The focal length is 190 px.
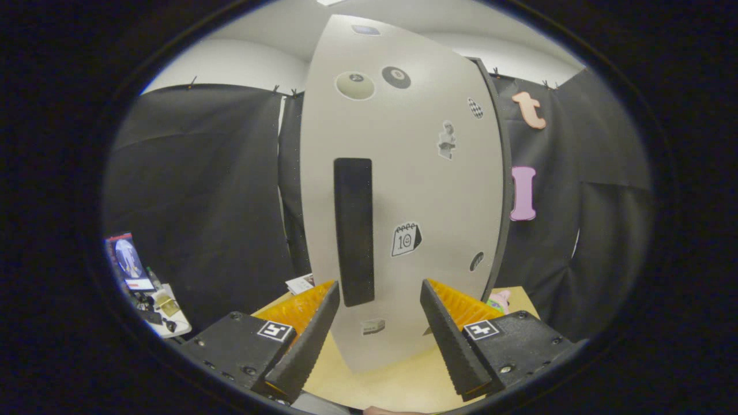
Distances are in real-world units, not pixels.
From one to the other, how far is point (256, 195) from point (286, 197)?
21.3cm

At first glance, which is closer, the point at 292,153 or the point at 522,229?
the point at 522,229

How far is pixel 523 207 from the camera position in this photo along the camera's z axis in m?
0.670

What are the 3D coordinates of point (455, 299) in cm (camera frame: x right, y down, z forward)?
(5.7, 7.1, 10.6)

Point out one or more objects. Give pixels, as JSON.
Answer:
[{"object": "dark vertical handle", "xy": [353, 230]}, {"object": "shoe cabinet", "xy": [403, 190]}, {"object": "wooden desk", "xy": [398, 386]}]

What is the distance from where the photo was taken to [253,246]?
0.866 metres

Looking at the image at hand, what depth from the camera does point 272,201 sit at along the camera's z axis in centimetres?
96.8

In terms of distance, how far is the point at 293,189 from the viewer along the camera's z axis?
1.033m

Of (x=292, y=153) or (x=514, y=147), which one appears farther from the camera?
(x=292, y=153)

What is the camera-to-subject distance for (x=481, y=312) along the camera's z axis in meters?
0.081

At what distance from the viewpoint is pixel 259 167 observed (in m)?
0.868

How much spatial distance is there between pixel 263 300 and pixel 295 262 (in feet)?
1.266

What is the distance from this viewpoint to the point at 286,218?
1.082 meters

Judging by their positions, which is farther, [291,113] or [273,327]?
[291,113]

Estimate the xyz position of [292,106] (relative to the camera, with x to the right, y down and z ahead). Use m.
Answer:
(-0.543, -0.791, 0.955)

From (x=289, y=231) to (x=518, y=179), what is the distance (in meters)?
1.327

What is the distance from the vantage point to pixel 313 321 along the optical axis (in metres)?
0.085

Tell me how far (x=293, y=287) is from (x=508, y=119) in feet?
4.321
